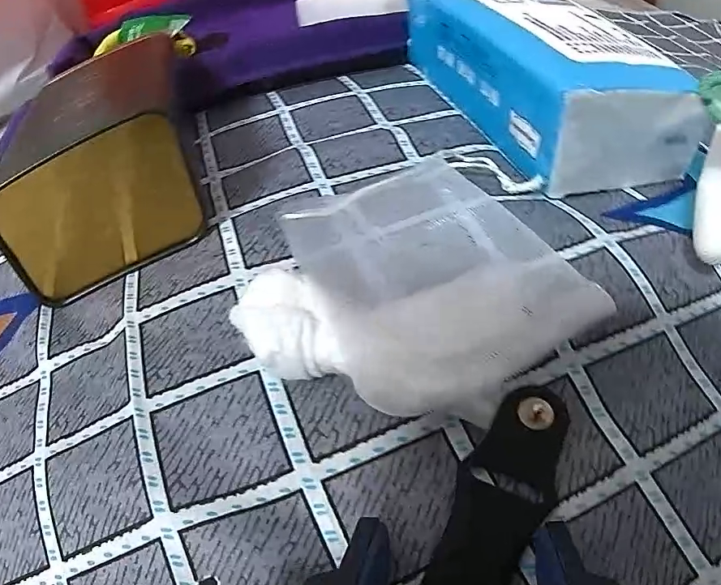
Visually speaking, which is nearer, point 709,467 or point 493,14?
point 709,467

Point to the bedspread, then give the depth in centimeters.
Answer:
(64, 495), 12.7 centimeters

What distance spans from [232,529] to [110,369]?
7.5cm

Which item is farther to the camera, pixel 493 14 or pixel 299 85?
pixel 299 85

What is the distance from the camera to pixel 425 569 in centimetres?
10.8

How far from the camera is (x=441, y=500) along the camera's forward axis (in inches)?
4.72

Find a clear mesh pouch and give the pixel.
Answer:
(438, 251)

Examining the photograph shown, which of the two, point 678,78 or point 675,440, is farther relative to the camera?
point 678,78

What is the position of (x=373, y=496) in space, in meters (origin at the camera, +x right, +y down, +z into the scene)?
(0.002, 0.053, 0.122)

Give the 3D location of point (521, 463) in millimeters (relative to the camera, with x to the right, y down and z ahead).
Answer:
(43, 45, 123)

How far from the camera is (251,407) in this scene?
0.142 metres

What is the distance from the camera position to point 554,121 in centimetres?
17.0

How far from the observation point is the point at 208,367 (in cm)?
15.2

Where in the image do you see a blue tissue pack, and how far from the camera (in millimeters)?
(537,65), 171 millimeters

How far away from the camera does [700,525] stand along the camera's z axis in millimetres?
103

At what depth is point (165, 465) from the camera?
0.429 ft

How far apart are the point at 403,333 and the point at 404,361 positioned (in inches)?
0.67

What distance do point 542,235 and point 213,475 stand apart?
0.460 ft

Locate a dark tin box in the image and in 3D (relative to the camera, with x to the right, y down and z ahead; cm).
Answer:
(99, 185), at (-9.4, -4.3, 16.0)

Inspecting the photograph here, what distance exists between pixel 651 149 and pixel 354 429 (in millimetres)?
171

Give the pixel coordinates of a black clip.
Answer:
(495, 558)

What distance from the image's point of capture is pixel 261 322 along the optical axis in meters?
0.141
